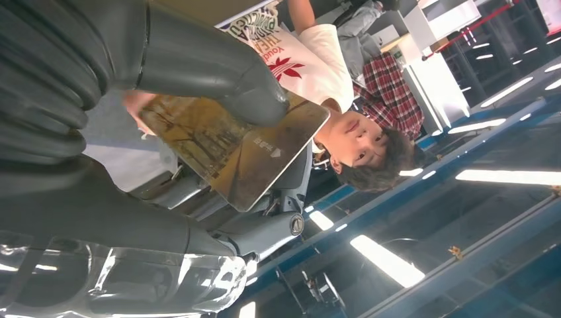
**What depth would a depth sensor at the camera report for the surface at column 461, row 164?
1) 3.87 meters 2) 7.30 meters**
1

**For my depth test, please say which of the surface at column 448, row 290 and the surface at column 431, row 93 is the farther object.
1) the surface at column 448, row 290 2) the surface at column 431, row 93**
2

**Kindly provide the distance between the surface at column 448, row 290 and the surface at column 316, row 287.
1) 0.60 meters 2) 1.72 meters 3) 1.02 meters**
3

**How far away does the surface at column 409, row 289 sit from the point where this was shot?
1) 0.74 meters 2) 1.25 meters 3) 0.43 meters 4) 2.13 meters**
4

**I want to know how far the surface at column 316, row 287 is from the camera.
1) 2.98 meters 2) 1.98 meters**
2

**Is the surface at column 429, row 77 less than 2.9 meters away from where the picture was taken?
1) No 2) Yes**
1

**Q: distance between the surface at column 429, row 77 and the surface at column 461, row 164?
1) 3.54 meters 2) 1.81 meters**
2

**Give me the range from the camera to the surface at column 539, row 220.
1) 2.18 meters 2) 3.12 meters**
1

